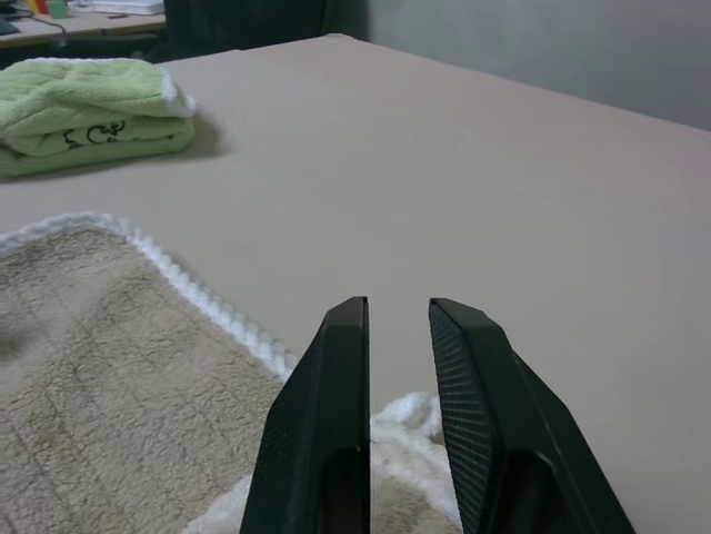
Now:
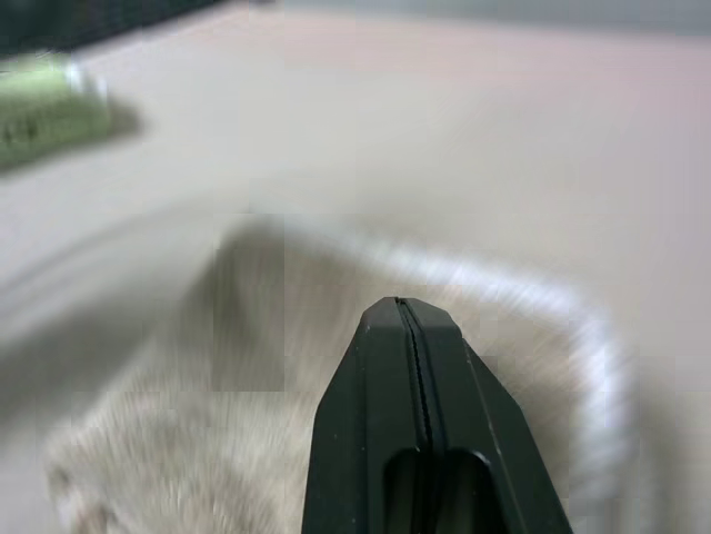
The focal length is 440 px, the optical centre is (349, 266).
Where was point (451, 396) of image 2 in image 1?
on the gripper
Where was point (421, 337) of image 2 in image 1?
on the gripper
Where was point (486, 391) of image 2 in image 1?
on the gripper
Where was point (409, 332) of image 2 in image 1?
on the gripper
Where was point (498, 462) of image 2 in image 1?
on the gripper
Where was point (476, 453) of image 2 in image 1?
on the gripper
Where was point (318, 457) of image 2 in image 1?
on the gripper
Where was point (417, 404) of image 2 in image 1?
on the gripper
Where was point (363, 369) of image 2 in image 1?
on the gripper
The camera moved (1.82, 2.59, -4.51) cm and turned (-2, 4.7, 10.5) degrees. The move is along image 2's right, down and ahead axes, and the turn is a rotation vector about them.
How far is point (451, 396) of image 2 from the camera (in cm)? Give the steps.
Match in image 1: it moves with the camera, so can't triangulate
Depth: about 6.4 cm
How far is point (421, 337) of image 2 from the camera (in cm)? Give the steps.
Match in image 1: it moves with the camera, so can't triangulate
Depth: about 7.4 cm
